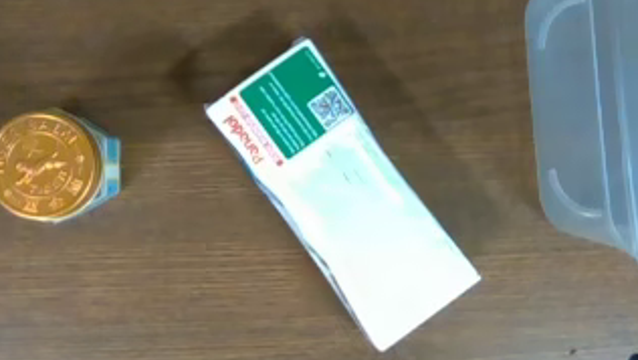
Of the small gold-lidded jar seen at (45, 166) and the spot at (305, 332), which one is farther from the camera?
spot at (305, 332)
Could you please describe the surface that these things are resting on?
They are resting on a dark brown wood-grain surface.
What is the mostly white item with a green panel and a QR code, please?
A Panadol box.
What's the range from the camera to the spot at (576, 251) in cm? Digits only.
30.5
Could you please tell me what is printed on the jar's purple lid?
The lid is gold, not purple.
